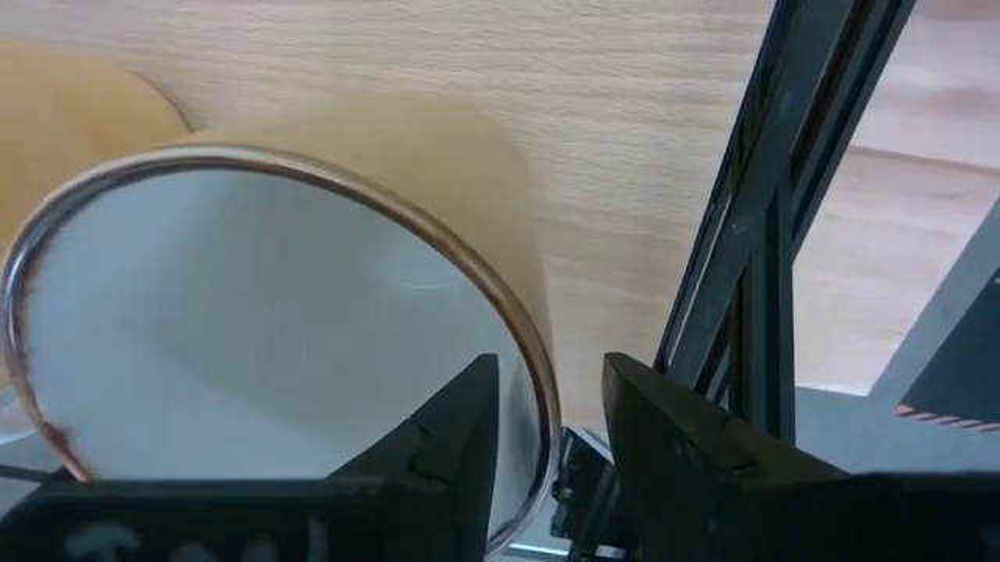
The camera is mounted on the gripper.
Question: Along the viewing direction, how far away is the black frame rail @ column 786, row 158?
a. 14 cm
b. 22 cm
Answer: a. 14 cm

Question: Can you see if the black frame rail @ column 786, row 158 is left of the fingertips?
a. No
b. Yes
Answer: a. No

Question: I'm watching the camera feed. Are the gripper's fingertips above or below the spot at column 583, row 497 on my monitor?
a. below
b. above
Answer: b. above

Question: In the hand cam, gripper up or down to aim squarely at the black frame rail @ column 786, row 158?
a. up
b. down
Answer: a. up

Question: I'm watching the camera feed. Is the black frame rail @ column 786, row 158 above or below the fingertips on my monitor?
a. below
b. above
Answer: b. above

